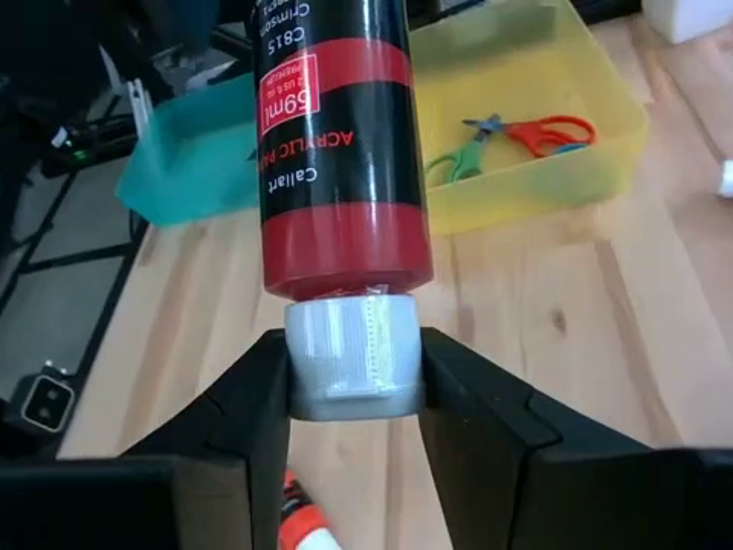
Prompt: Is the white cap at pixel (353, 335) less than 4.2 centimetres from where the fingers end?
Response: yes

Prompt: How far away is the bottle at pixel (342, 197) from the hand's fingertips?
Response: 3.9 centimetres

